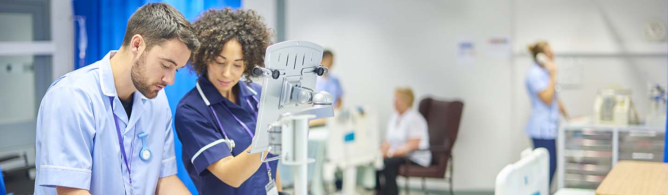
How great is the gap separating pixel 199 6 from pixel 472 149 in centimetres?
363

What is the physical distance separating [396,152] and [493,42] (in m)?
1.41

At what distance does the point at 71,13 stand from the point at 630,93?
4.36 m

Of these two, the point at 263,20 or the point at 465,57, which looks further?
the point at 465,57

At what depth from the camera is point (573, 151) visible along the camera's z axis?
16.6ft

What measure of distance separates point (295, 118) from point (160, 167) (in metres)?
0.69

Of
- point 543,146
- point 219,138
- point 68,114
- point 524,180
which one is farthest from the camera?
point 543,146

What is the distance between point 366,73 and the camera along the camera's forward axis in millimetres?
6148

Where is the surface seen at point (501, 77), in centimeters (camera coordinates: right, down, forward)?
(154, -19, 584)

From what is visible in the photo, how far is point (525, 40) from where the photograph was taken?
5.73 m

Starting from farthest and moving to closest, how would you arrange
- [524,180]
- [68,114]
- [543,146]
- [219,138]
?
[543,146] → [524,180] → [219,138] → [68,114]

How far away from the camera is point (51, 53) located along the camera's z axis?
3.96m

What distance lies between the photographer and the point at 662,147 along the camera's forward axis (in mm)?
4863

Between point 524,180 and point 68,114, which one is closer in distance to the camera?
point 68,114

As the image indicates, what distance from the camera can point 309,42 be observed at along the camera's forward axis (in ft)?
5.57

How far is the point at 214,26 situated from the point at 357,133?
307 centimetres

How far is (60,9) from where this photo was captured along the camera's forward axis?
151 inches

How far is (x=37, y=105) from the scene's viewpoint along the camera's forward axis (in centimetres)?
414

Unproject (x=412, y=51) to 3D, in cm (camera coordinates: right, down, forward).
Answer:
(75, -43, 603)

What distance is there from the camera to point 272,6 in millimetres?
6219

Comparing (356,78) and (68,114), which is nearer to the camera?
(68,114)

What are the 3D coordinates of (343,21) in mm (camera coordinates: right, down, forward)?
(92, -738, 6137)

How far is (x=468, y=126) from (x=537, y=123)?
80 cm
